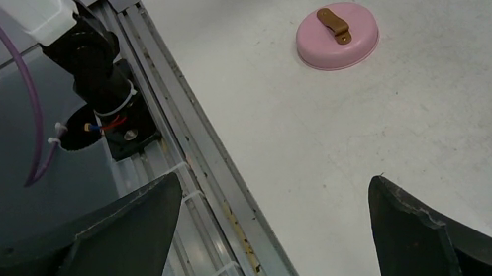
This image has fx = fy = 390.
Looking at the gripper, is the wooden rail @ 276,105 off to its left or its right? no wooden rail in this image
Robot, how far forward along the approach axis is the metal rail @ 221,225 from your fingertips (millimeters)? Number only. 111
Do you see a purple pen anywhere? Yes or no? no
